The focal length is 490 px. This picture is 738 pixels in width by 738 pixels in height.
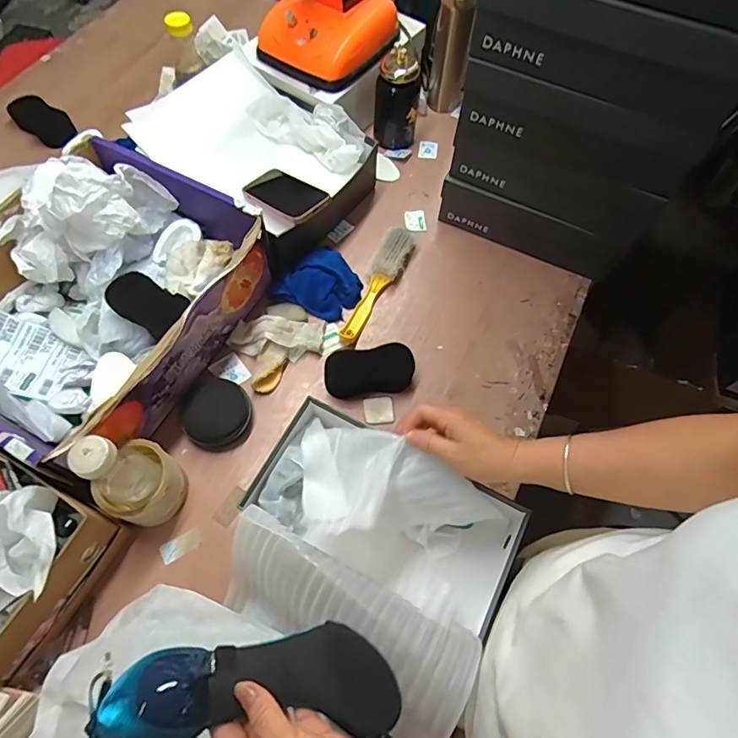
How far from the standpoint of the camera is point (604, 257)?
761mm

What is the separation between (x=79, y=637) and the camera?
0.558m

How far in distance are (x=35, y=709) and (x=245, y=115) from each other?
835 millimetres

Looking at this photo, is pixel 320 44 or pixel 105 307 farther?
pixel 320 44

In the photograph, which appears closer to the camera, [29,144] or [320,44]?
[320,44]

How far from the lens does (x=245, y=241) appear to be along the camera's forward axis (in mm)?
657

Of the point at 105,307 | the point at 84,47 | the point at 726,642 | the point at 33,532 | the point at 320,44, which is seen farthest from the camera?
the point at 84,47

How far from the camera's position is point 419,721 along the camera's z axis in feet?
1.523

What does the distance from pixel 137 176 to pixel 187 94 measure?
0.196 m

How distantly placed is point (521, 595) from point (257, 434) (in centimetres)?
38.8

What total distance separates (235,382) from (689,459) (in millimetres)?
551

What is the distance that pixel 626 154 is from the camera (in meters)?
0.600

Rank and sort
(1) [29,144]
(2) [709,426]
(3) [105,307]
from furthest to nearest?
(1) [29,144]
(3) [105,307]
(2) [709,426]

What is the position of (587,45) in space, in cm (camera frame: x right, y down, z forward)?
(23.5, -34.8, 52.5)

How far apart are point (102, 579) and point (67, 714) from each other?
14.2 cm

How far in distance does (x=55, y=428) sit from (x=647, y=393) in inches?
43.03

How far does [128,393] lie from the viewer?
0.558 meters

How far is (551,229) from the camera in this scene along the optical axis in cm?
75.9

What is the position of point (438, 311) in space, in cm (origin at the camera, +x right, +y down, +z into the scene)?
(11.0, -9.1, 77.2)

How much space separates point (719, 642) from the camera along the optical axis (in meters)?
0.230

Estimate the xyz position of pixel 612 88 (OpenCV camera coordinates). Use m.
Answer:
(0.277, -0.319, 0.556)

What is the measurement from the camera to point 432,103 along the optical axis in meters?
0.979

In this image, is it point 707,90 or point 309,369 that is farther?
point 309,369
